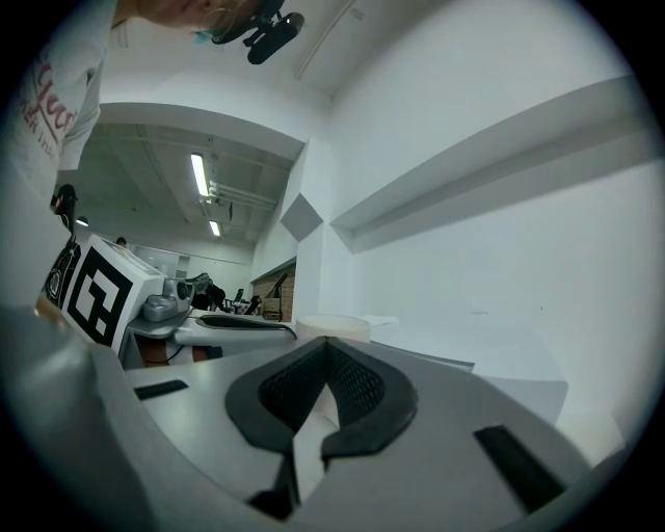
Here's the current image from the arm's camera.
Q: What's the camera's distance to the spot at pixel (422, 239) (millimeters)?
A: 548 mm
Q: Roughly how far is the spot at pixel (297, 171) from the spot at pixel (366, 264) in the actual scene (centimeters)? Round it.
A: 78 cm
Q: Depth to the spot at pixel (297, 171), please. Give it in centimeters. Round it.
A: 99 cm
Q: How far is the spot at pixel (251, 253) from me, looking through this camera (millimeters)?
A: 5019 mm
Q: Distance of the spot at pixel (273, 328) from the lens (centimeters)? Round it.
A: 14 cm
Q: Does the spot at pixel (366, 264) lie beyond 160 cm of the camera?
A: no
